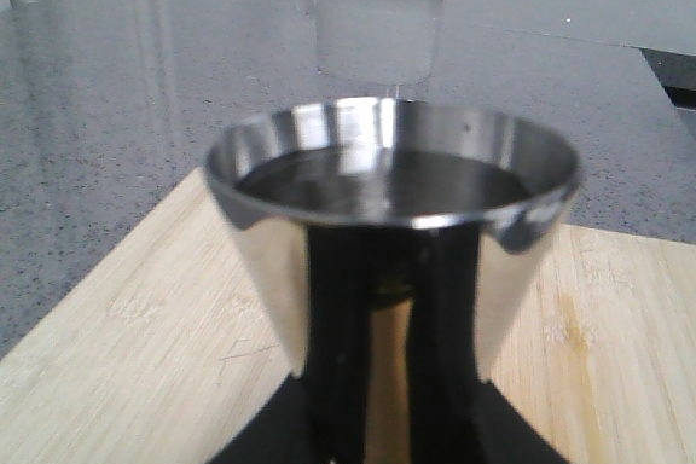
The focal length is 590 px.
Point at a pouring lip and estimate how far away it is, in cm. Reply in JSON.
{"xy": [549, 203], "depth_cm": 6.3}
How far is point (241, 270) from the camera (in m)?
0.247
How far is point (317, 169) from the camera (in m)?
0.098
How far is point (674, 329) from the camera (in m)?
0.241
